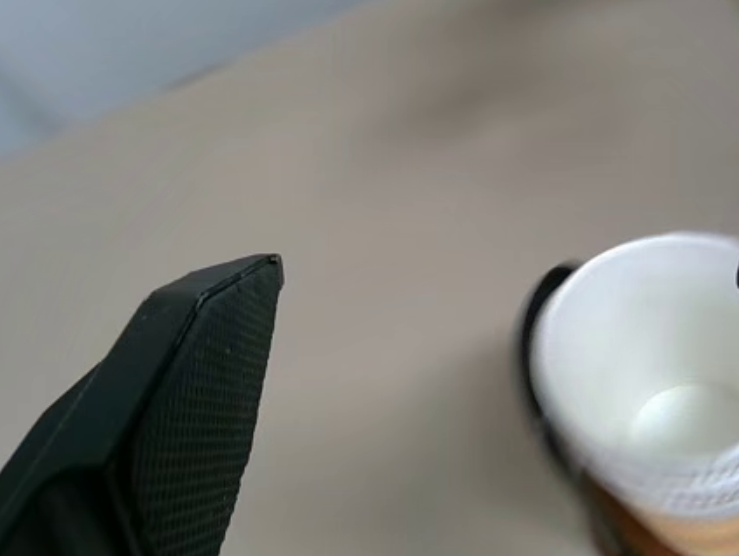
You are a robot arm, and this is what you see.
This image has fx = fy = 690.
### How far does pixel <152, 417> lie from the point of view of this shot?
roughly 7 cm

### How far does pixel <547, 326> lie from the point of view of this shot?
roughly 21 cm

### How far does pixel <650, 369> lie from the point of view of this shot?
roughly 25 cm

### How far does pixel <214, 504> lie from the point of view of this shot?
roughly 8 cm

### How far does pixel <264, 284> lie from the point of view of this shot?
roughly 10 cm

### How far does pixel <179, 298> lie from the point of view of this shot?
roughly 8 cm

